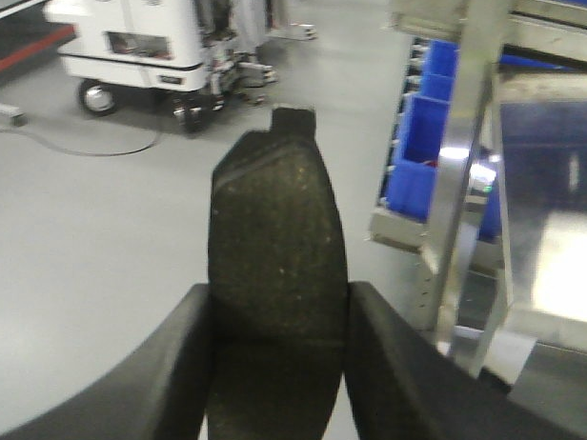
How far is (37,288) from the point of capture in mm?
1468

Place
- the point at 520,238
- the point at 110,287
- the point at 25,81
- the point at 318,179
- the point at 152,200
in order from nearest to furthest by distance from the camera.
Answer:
1. the point at 318,179
2. the point at 520,238
3. the point at 110,287
4. the point at 152,200
5. the point at 25,81

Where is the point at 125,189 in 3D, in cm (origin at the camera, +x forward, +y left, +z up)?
(185.1, 66.7, 12.3)

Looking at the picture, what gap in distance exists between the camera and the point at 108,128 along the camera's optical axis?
2.218 m

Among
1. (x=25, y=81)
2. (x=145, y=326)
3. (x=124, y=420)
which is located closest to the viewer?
(x=124, y=420)

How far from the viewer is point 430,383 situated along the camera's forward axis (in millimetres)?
76

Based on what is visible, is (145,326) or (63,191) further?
(63,191)

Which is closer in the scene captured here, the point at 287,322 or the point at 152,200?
the point at 287,322

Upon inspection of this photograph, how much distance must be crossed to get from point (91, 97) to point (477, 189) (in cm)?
192.0

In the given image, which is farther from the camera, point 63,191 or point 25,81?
point 25,81

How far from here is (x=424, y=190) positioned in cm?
110.5

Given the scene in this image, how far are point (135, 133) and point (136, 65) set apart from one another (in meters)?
0.326

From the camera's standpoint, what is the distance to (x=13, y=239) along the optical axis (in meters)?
1.639

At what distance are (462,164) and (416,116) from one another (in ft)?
1.409

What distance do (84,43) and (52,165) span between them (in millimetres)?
549

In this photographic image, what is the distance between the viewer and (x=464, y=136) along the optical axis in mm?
888

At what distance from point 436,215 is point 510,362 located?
537 mm

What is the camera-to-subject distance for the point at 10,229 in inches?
66.33

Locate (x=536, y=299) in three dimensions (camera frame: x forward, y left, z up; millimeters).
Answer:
(426, -213, -70)

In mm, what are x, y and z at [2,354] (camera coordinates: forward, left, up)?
(1289, 793, -367)

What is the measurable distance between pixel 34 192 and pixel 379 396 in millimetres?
2047

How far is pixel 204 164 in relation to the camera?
6.468 feet

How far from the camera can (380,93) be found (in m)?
2.473
